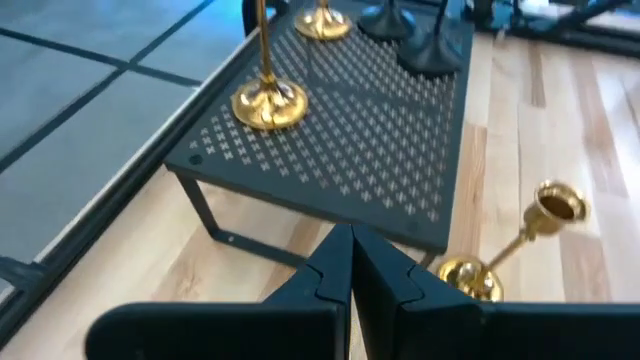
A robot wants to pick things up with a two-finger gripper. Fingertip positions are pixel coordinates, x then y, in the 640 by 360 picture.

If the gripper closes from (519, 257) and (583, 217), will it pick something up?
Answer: Yes

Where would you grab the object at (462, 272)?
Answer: [[484, 204], [591, 228]]

